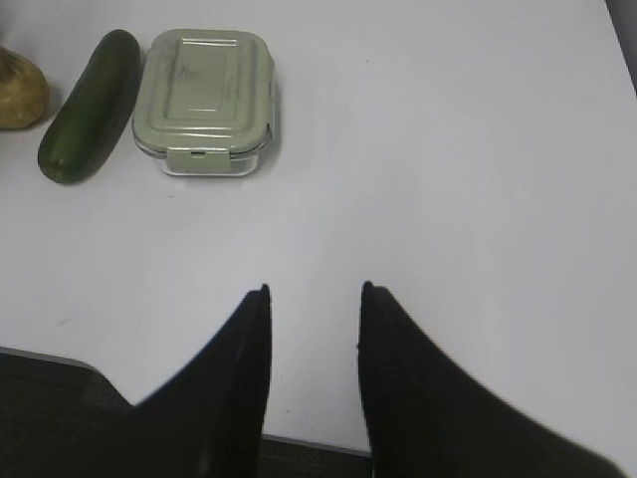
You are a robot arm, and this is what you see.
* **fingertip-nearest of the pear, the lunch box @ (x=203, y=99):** the lunch box
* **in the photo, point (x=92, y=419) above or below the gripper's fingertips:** below
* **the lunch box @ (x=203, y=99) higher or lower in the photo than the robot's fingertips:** higher
